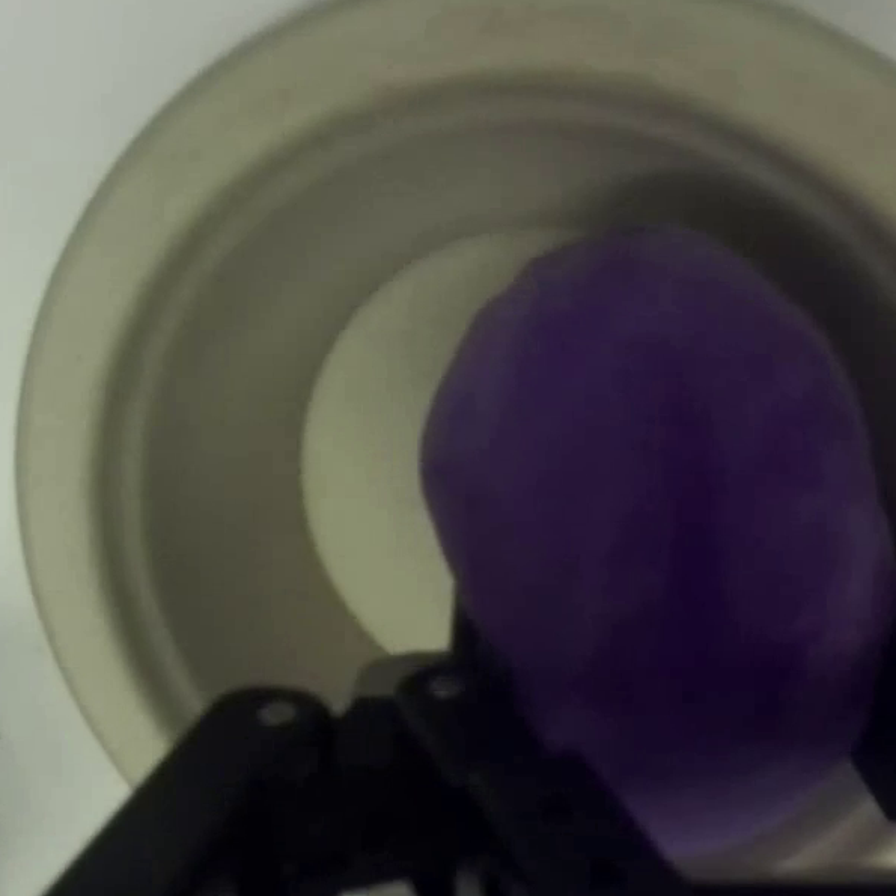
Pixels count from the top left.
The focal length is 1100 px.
Is the purple plushie small enough across to fit a 10 cm opening?
yes
Give the 3D distance separating the purple plushie located at <645, 443> and the round beige bowl located at <491, 112>. (Unit: centimetres) Reply in plain English.
Approximately 4.6 cm.
Distance of the purple plushie from the lens? (Unit: centimetres) Reply in plain English.
Depth: 13.0 cm.
